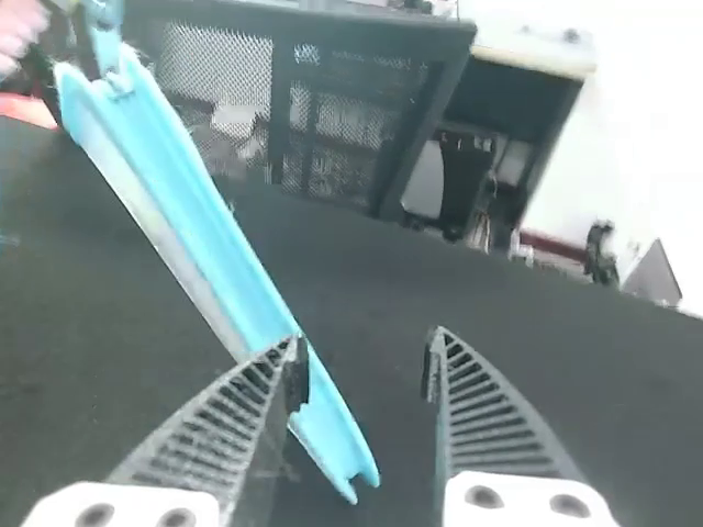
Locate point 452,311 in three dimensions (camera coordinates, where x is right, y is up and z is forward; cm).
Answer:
(8.9, -4.5, 41.5)

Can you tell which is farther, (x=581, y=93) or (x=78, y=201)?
(x=581, y=93)

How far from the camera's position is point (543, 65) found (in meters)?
1.262

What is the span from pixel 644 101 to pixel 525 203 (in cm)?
42.5

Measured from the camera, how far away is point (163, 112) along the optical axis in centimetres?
17.7

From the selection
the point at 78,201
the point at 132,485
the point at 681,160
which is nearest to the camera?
the point at 132,485

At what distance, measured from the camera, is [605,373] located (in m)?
0.382

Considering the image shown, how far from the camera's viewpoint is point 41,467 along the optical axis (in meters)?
0.272

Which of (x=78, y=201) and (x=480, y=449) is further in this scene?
(x=78, y=201)

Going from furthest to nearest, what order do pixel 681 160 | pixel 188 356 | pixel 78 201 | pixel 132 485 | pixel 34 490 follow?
pixel 681 160 > pixel 78 201 > pixel 188 356 > pixel 34 490 > pixel 132 485

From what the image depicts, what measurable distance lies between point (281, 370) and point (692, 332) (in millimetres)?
449

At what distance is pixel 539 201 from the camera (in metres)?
1.575

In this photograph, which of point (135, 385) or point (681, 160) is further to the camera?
point (681, 160)

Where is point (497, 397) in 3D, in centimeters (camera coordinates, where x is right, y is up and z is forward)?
(3.1, -2.8, 10.0)

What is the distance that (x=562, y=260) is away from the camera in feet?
4.935

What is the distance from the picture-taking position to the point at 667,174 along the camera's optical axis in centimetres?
134.2

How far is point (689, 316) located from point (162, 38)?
0.549 metres

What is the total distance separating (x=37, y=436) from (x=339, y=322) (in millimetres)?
206

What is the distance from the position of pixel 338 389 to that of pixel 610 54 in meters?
1.363

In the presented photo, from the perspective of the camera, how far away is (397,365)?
1.188 feet

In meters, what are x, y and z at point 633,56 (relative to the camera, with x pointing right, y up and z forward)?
(0.748, 0.522, 1.296)

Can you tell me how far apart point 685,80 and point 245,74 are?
125.0 cm

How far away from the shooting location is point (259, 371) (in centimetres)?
11.6
